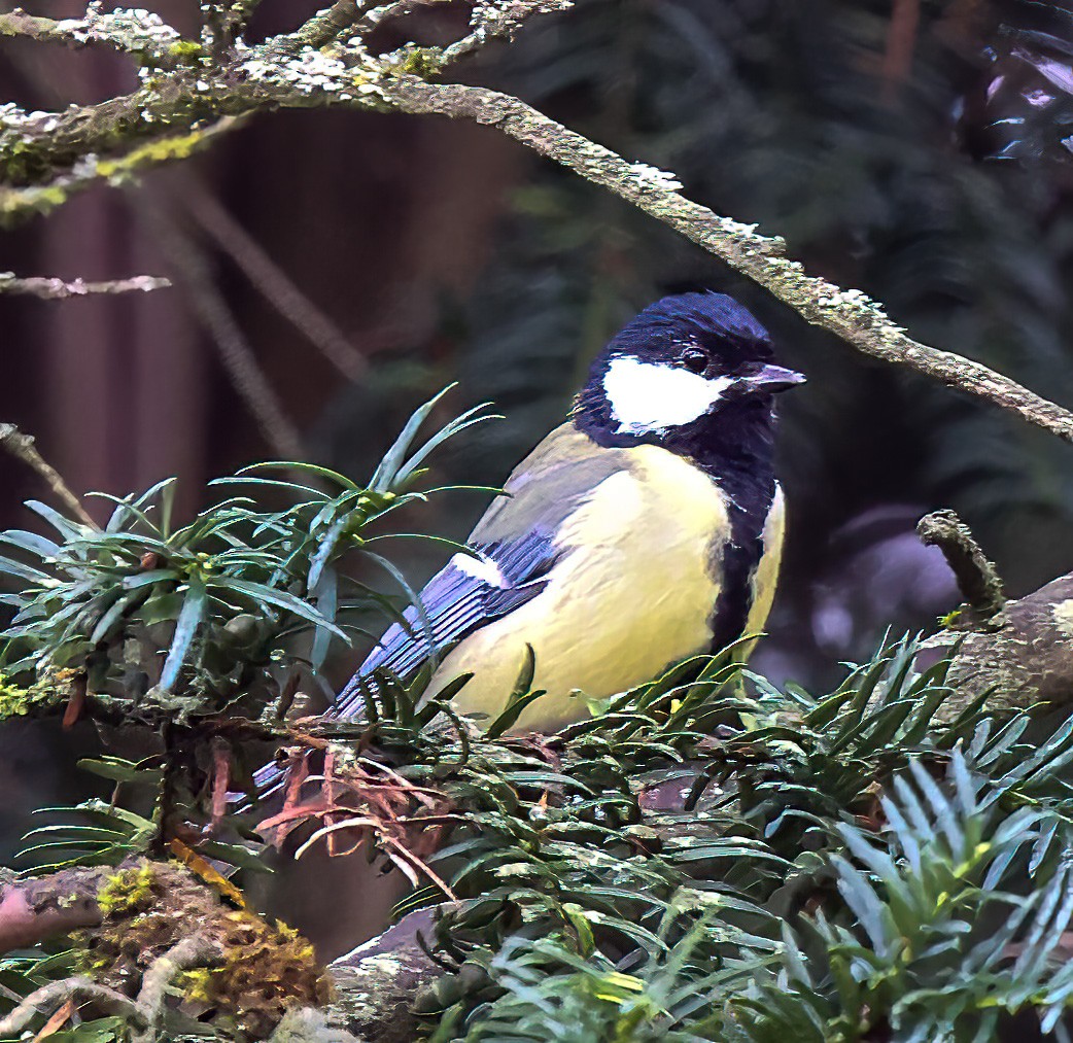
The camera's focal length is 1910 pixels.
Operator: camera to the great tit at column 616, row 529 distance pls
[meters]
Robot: 0.297 meters
